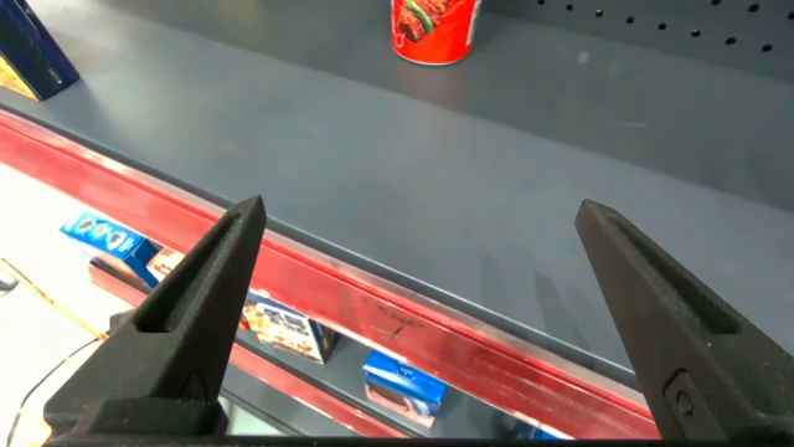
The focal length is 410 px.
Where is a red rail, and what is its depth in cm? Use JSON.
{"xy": [489, 364], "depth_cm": 17.8}
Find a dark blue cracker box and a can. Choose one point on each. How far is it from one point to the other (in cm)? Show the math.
Dark blue cracker box: pixel (406, 390), depth ≈ 40.9 cm
Can: pixel (431, 22), depth ≈ 27.0 cm
Offset in the image plane ≈ 30.4 cm
Depth offset = 40.9 - 27.0 = 13.9 cm
Straight-line distance = √(offset in the image plane² + depth offset²) = √(30.4² + 13.9²) = 33.4 cm
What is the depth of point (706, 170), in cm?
23.2
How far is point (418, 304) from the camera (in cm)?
18.2
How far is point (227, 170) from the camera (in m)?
0.23
